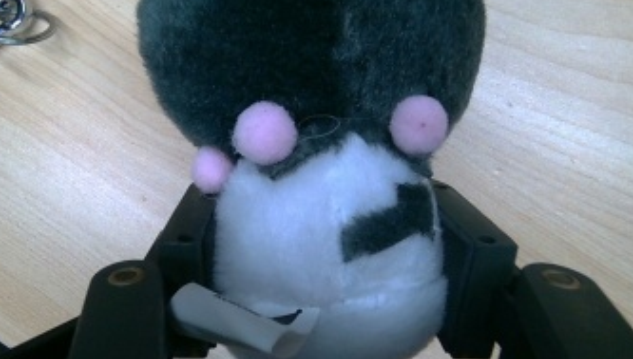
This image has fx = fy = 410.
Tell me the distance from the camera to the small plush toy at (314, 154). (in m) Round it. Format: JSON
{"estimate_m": 0.07}

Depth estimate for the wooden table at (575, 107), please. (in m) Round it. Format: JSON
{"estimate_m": 0.17}

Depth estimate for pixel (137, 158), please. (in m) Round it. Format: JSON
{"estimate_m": 0.18}

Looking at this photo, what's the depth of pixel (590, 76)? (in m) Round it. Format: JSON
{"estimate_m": 0.18}

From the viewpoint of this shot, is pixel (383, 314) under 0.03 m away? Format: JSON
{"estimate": false}

